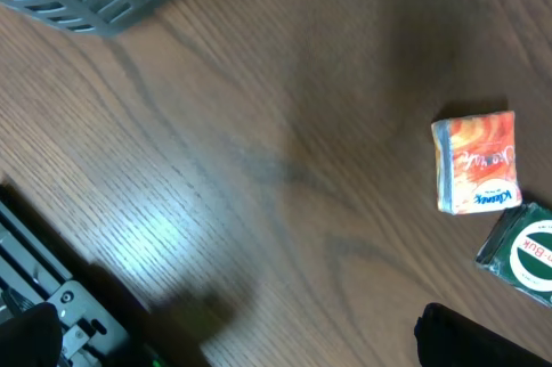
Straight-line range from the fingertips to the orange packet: twenty-six centimetres.
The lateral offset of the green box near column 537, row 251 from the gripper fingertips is twenty-three centimetres to the right.
